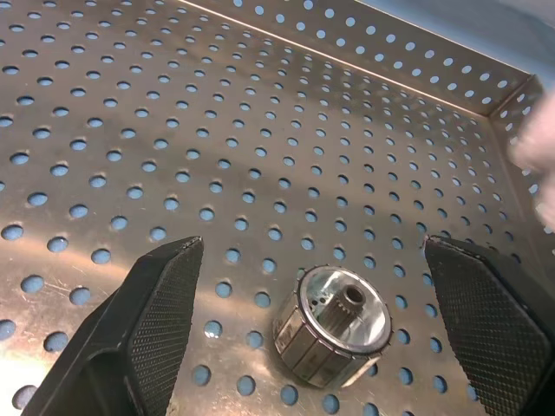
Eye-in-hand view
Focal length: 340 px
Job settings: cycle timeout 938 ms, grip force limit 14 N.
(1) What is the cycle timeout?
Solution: 938 ms
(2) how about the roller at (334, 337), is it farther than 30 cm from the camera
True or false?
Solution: False.
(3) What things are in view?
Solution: Cylindrical metal part, perforated metal tray, two black gripper fingers, blurry pinkish shape
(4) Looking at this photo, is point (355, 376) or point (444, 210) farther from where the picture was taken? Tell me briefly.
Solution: Point (444, 210), by depth.
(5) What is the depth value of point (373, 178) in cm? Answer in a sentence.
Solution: I'd say 23.1 cm.
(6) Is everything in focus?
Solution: No, the pinkish shape at the right edge is blurred, while most of the rest is fairly clear.
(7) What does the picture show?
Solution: Two black gripper fingers are on either side of a small silvery cylindrical part with a toothed centre, resting in a perforated metal tray.
